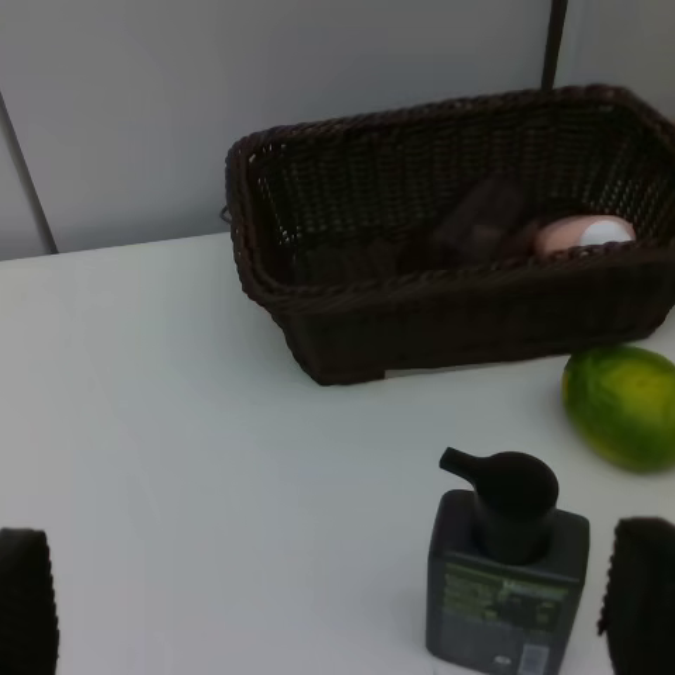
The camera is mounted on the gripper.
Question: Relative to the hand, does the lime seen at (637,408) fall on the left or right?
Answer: right

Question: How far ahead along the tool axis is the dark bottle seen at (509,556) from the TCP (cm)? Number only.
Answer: 18.1

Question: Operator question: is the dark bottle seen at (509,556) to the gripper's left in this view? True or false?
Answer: False.

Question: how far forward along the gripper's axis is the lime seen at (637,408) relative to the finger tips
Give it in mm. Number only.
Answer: 308

